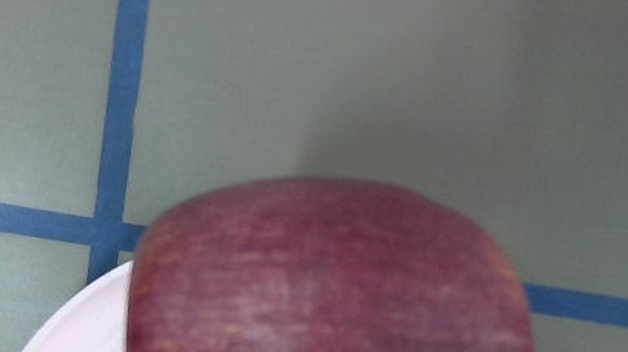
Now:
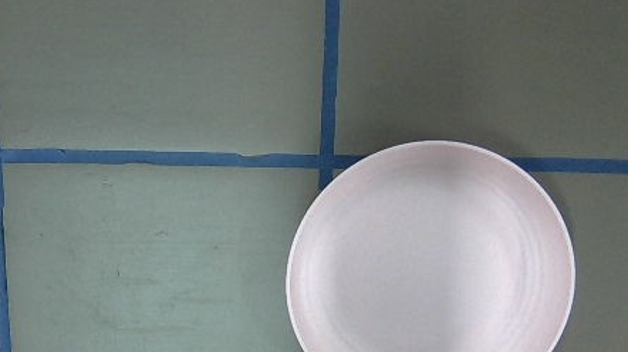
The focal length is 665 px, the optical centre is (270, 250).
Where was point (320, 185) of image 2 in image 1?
[90, 281]
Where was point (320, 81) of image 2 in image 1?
[106, 69]
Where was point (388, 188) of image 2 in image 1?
hidden
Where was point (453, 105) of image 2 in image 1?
[378, 159]
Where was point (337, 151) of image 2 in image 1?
[130, 218]
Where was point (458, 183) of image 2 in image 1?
hidden
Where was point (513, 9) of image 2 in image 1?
out of view
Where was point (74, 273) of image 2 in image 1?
out of view
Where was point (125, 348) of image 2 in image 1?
out of view
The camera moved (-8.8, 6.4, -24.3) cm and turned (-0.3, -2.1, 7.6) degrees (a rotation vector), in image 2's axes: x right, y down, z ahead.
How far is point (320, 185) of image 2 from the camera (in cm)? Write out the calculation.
Same point in image 1: (90, 281)
Lens distortion: small
With the camera's turn undone = (90, 281) rotated by (0.3, 2.1, -7.6) degrees = (121, 299)
Disparity in x = 121 − 320 = -199 px
Pixels from centre = 121 − 270 = -149 px
Depth = (focal length × move right − pixels from centre × move ahead) / disparity = (665 × (-8.8) − (-149) × (-24.3)) / (-199) = (-5852 − 3620.7) / (-199) = -9472.7 / (-199) = 47.6 cm
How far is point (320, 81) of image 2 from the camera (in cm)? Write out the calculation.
Same point in image 1: (106, 69)
Lens distortion: small
With the camera's turn undone = (106, 69) rotated by (0.3, 2.1, -7.6) degrees = (109, 88)
Disparity in x = 109 − 320 = -211 px
Pixels from centre = 109 − 270 = -161 px
Depth = (focal length × move right − pixels from centre × move ahead) / disparity = (665 × (-8.8) − (-161) × (-24.3)) / (-211) = (-5852 − 3912.3) / (-211) = -9764.3 / (-211) = 46.3 cm
